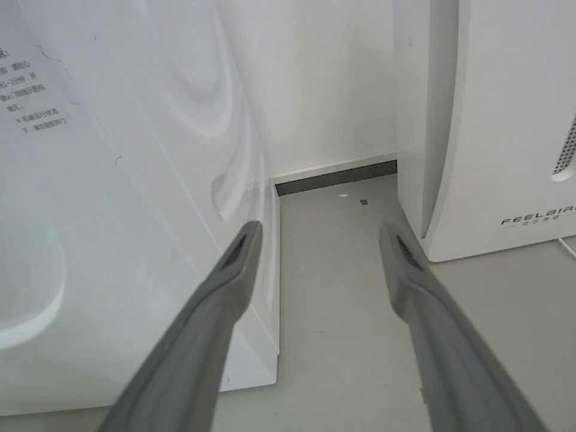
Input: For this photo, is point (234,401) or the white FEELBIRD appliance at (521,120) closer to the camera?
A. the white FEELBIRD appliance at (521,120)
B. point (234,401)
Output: A
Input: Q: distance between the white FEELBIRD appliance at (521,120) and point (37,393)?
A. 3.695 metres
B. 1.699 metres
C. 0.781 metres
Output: C
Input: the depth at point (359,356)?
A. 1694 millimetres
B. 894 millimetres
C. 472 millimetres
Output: C
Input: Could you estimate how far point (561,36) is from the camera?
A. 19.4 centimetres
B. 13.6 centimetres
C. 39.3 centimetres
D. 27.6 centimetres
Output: D
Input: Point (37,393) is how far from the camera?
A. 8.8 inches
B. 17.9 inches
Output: B
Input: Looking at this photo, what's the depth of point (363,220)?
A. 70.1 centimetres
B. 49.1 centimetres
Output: A
